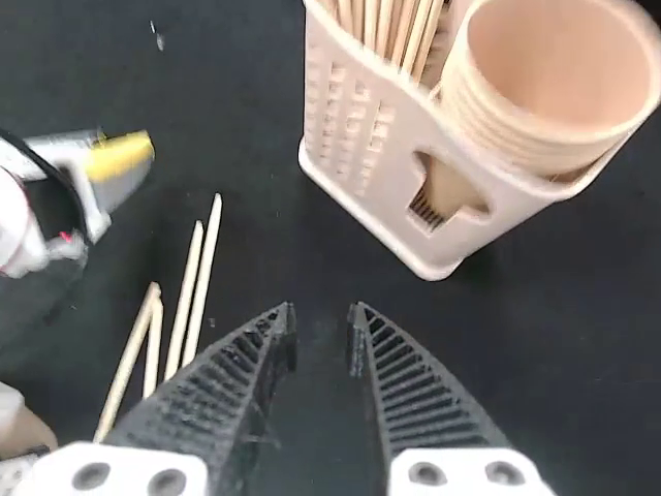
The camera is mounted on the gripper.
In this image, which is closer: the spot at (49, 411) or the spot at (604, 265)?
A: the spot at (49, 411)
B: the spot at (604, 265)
A: the spot at (49, 411)
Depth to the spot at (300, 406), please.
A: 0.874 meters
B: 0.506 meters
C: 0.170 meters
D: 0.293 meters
D: 0.293 meters
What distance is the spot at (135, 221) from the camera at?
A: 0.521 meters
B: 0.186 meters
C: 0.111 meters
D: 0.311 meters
D: 0.311 meters
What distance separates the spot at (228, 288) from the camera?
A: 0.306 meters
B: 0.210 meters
A: 0.306 meters
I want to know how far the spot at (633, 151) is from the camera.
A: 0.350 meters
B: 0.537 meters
A: 0.350 meters
